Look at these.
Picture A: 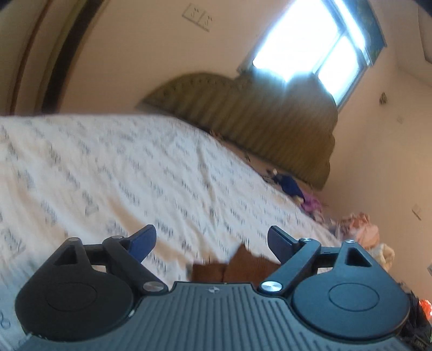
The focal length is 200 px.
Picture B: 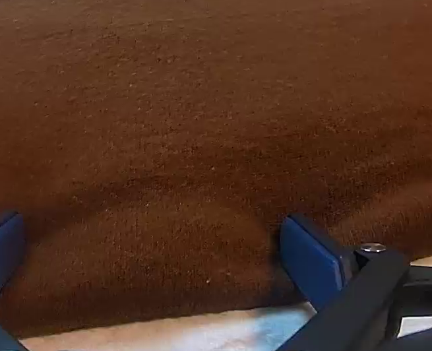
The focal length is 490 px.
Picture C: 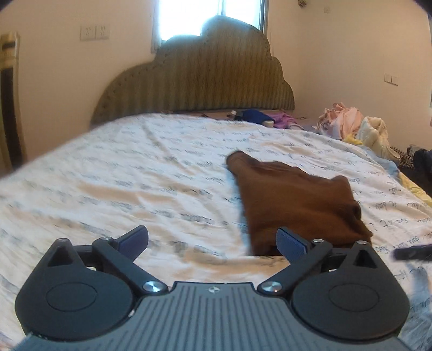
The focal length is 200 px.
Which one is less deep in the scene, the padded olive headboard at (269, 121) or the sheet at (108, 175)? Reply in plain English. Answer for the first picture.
The sheet is closest.
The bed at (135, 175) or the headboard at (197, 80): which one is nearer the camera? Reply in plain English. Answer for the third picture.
It looks like the bed is nearer.
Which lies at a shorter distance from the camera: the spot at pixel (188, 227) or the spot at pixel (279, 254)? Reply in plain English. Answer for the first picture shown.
Pretty sure it's the spot at pixel (279, 254).
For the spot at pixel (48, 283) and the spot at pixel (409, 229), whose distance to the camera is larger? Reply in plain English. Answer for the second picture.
I'd go with the spot at pixel (409, 229).
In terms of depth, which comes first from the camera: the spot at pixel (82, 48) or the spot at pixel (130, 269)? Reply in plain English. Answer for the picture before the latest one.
The spot at pixel (130, 269), I think.
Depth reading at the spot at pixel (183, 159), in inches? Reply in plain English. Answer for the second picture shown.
It's roughly 6.2 inches from the lens.
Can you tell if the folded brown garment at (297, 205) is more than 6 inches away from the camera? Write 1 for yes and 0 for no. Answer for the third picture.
1
